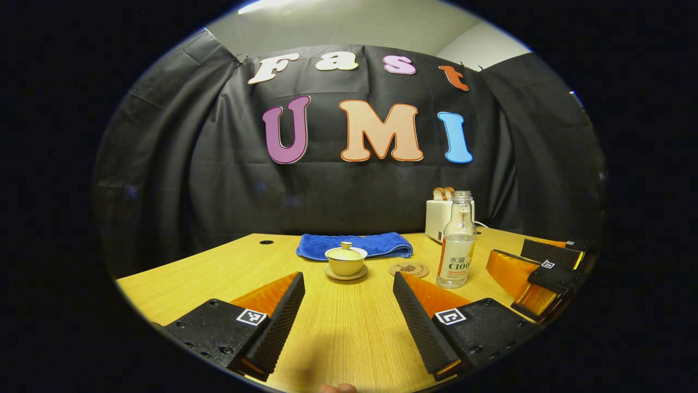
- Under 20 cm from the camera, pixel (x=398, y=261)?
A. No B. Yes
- A
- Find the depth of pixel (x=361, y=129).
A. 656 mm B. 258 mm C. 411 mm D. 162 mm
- A
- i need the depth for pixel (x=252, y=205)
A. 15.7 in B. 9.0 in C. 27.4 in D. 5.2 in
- C
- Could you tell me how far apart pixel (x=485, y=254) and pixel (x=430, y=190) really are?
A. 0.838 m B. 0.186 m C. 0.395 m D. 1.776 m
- C
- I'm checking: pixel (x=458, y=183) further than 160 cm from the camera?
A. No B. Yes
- A
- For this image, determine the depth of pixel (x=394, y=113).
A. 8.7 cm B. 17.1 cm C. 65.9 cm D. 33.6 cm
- C
